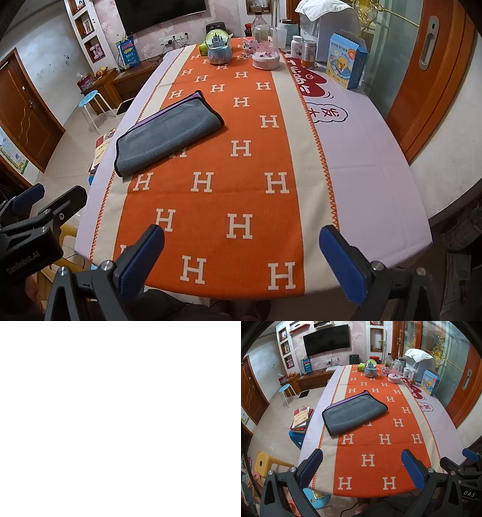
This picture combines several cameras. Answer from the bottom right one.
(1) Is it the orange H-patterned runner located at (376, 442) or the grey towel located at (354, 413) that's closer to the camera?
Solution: the orange H-patterned runner
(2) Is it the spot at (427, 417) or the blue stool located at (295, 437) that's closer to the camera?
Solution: the spot at (427, 417)
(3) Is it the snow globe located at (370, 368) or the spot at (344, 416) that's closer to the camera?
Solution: the spot at (344, 416)
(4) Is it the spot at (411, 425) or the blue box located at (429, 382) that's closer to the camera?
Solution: the spot at (411, 425)
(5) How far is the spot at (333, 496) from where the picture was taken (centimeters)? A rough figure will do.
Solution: 72 centimeters
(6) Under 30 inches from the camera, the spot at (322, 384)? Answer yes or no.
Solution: no
